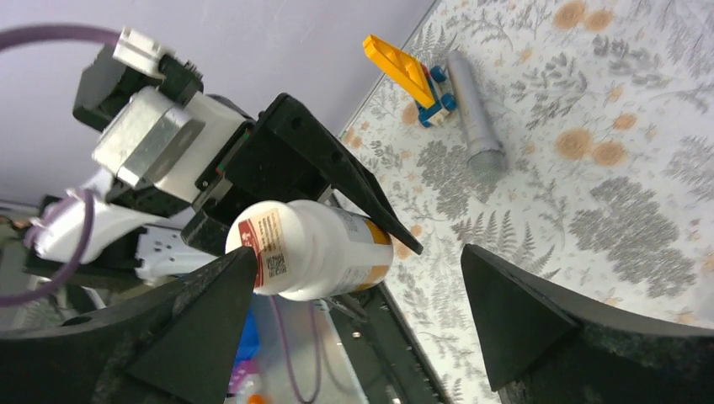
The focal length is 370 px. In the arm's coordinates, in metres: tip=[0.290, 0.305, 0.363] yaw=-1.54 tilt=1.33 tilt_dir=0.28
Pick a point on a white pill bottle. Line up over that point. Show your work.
White pill bottle: pixel (323, 250)
Going straight down, the gripper lands at: (596, 303)
Gap right in the picture ≈ -0.018 m
Gap up in the picture ≈ 0.003 m
Picture right, in the arm's axes = (cos(yaw), sin(yaw)) = (cos(-1.54), sin(-1.54)) = (0.031, -1.000)
Picture up, in the arm's axes = (-sin(yaw), cos(yaw)) = (1.000, 0.031)
Move = gap right · picture right + gap up · picture up = -0.018 · (0.031, -1.000) + 0.003 · (1.000, 0.031) = (0.002, 0.018) m
Goal = tip + move = (0.290, 0.305) + (0.002, 0.018) = (0.292, 0.323) m
Length of the move = √(0.002² + 0.018²) = 0.018 m
Lined up before moving (within 0.02 m)? 0.018 < 0.02, so yes
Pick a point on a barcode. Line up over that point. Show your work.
Barcode: pixel (274, 261)
Going straight down, the gripper lands at: (596, 303)
Gap right in the picture ≈ -0.026 m
Gap up in the picture ≈ -0.004 m
Picture right, in the arm's axes = (cos(yaw), sin(yaw)) = (cos(-1.54), sin(-1.54)) = (0.031, -1.000)
Picture up, in the arm's axes = (-sin(yaw), cos(yaw)) = (1.000, 0.031)
Move = gap right · picture right + gap up · picture up = -0.026 · (0.031, -1.000) + (-0.004) · (1.000, 0.031) = (-0.005, 0.026) m
Goal = tip + move = (0.290, 0.305) + (-0.005, 0.026) = (0.285, 0.331) m
Length of the move = √((-0.005)² + 0.026²) = 0.026 m
Lined up before moving (within 0.02 m)? 0.026 ≥ 0.02, so no
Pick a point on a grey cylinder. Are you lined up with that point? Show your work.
Grey cylinder: pixel (484, 147)
Going straight down, the gripper lands at: (596, 303)
Gap right in the picture ≈ -0.080 m
Gap up in the picture ≈ 0.201 m
Picture right, in the arm's axes = (cos(yaw), sin(yaw)) = (cos(-1.54), sin(-1.54)) = (0.031, -1.000)
Picture up, in the arm's axes = (-sin(yaw), cos(yaw)) = (1.000, 0.031)
Move = gap right · picture right + gap up · picture up = -0.080 · (0.031, -1.000) + 0.201 · (1.000, 0.031) = (0.199, 0.086) m
Goal = tip + move = (0.290, 0.305) + (0.199, 0.086) = (0.489, 0.391) m
Length of the move = √(0.199² + 0.086²) = 0.217 m
Lined up (within 0.02 m)? 0.217 ≥ 0.02, so no
